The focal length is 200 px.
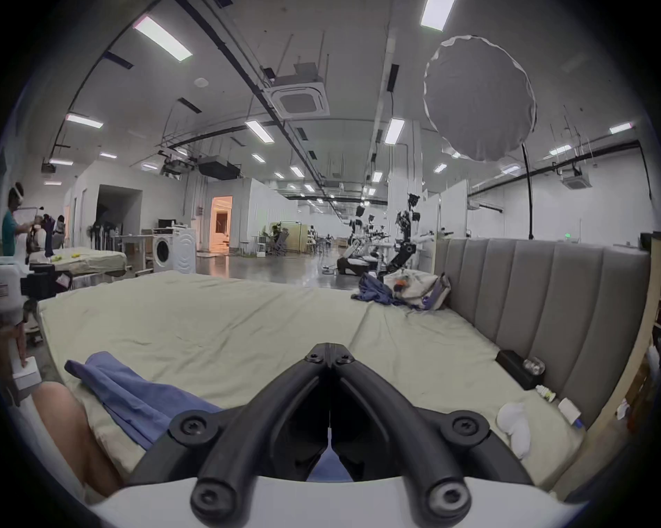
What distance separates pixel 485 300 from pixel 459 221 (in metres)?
2.368

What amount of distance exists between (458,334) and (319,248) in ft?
23.313

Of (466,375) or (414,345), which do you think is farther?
(414,345)

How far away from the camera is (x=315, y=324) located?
656 millimetres

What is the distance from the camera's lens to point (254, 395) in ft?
0.984

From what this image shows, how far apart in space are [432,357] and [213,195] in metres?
8.770

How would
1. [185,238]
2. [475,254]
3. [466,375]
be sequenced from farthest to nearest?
1. [185,238]
2. [475,254]
3. [466,375]

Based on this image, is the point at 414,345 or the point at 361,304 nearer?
the point at 414,345

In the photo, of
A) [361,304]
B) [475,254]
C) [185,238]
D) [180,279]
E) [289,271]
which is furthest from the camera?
[289,271]

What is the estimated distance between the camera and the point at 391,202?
5999 mm

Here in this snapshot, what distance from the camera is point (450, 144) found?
1.021 m

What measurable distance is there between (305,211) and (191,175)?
197.73 inches

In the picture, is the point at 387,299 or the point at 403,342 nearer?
the point at 403,342

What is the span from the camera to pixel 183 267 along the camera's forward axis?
2.649 m

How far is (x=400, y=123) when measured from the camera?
344.4 centimetres

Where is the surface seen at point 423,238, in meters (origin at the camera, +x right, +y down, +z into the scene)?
(1.229, -0.341, 2.421)

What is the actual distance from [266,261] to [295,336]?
5546 millimetres

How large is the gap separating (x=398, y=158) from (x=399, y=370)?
685.8 cm

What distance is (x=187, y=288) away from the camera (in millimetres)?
874

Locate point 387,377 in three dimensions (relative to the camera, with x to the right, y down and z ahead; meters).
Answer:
(0.129, 0.253, 0.383)

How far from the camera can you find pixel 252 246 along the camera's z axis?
22.791ft

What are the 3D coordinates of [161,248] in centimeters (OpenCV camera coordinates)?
(-274.1, -25.7, 242.7)

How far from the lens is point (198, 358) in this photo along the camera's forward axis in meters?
0.368
